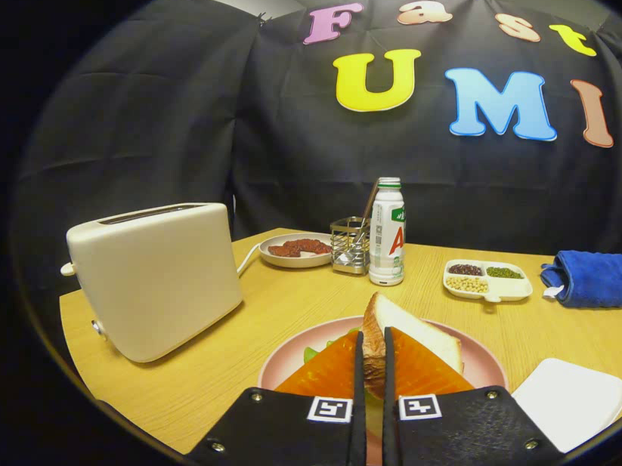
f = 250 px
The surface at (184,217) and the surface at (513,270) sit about 549mm from each other.
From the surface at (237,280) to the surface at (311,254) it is 251mm.
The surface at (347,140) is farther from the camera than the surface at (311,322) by 449mm.
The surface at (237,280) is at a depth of 327mm.
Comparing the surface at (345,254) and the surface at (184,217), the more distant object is the surface at (345,254).
